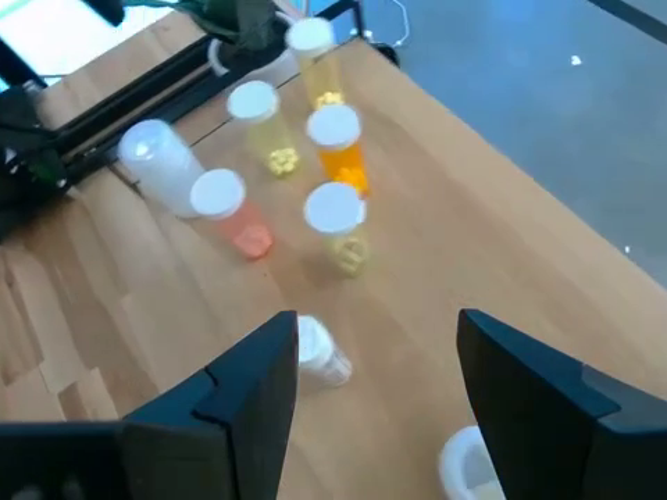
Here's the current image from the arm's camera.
Find the depth of point <637, 286>. Give it in inches.
Answer: approximately 8.9 in
Would point <466, 174> be farther from the viewpoint than point <38, 113>? Write 1 for yes and 0 for no.
Answer: 0
Compute the depth of point <102, 417> in camera coordinates. Give it in inches.
Answer: approximately 15.9 in
Does point <455, 307> appear closer to the camera than point <361, 34> in this picture? Write 1 for yes and 0 for no.
Answer: 1
Need depth of point <267, 175> from the camera. Give it in inches.
Answer: approximately 12.0 in
